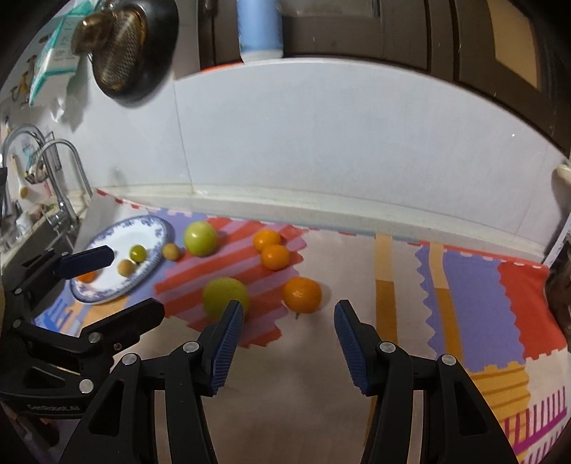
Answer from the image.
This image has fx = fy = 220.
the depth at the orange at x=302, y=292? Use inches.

8.3

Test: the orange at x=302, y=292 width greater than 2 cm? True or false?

True

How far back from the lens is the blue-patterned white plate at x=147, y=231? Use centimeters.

34.2

